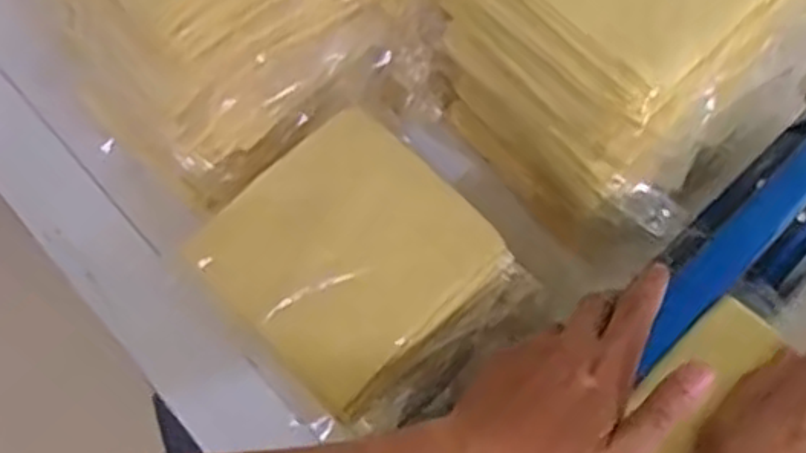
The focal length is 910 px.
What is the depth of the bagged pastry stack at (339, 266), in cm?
53.2
